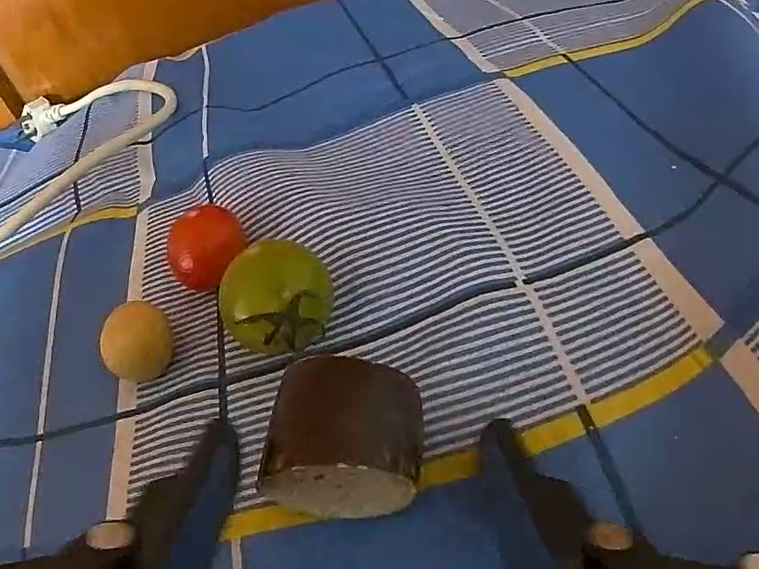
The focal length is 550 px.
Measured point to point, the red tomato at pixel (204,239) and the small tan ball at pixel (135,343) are 42mm apart.
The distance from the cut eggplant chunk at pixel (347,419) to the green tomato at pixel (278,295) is 48mm.
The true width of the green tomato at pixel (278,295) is 32mm.
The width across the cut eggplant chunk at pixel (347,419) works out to 33mm.
